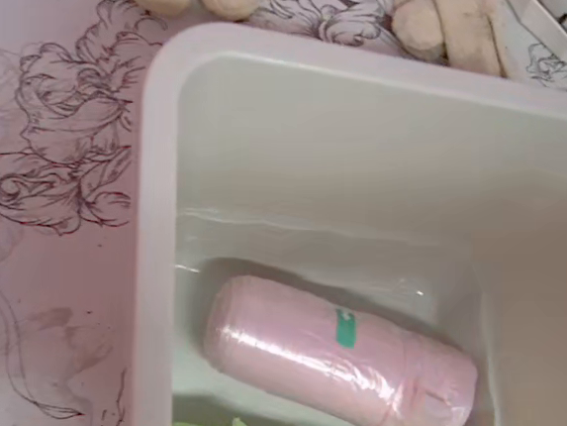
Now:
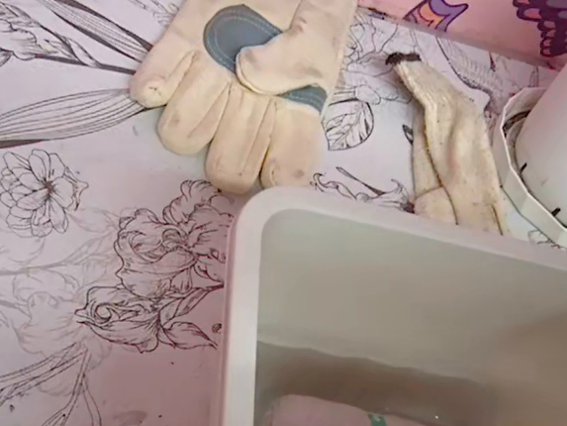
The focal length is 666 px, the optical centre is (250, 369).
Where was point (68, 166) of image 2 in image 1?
out of view
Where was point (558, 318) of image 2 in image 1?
[565, 178]
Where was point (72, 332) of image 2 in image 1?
out of view
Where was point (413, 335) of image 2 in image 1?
[387, 203]
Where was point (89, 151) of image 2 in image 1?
out of view
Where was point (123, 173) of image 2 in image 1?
out of view
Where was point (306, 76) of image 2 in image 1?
out of view
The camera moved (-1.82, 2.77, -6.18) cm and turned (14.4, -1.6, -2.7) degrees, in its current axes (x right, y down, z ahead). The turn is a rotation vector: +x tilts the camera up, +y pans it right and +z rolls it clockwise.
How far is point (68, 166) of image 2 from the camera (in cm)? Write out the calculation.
Match in image 1: out of view, so can't triangulate
Depth by eye: about 43.6 cm
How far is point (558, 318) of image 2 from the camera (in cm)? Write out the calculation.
Match in image 1: (565, 178)
Lens distortion: small, but non-square pixels can throw off triangulation
Depth by eye: about 34.7 cm
